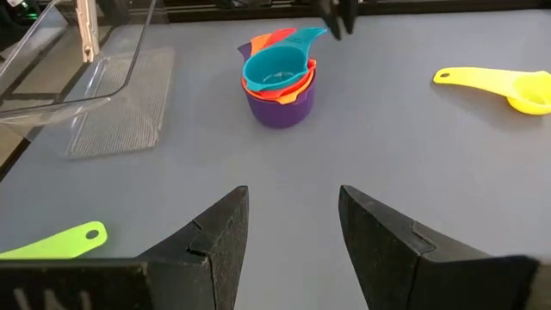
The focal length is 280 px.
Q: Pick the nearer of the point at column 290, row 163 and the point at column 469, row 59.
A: The point at column 290, row 163
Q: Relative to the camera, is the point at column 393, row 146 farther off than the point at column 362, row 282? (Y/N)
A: Y
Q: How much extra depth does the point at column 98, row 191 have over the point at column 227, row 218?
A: About 24.4 cm
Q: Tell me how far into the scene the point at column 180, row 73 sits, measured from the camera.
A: About 42.5 cm
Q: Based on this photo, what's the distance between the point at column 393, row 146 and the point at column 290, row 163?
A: About 11.5 cm
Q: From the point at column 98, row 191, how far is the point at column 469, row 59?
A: About 49.4 cm
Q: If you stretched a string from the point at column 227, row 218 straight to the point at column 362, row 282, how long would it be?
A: About 4.7 cm
